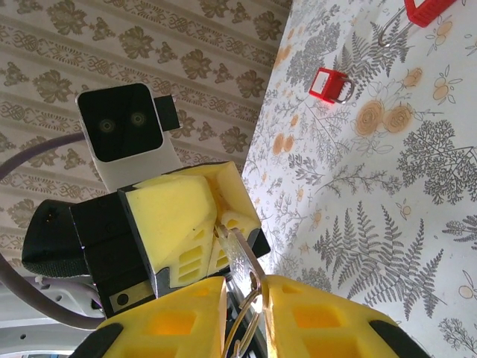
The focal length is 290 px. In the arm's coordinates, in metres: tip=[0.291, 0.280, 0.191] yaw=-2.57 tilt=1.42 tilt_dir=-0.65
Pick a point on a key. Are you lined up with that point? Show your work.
Key: at (242, 250)
Spot straight below the gripper: right of the picture
Error right in the picture ≈ 0.004 m
Error up in the picture ≈ 0.012 m
Picture right, in the arm's axes = (cos(yaw), sin(yaw)) = (cos(-2.57), sin(-2.57)) = (-0.841, -0.541)
Picture up, in the arm's axes = (-sin(yaw), cos(yaw)) = (0.541, -0.841)
Move = error right × picture right + error up × picture up = 0.004 × (-0.841, -0.541) + 0.012 × (0.541, -0.841) = (0.003, -0.012) m
New position = tip + move = (0.291, 0.280) + (0.003, -0.012) = (0.294, 0.268) m
Length of the move = √(0.003² + (-0.012)²) = 0.012 m
Lined up (within 0.02 m)? 0.012 < 0.02, so yes
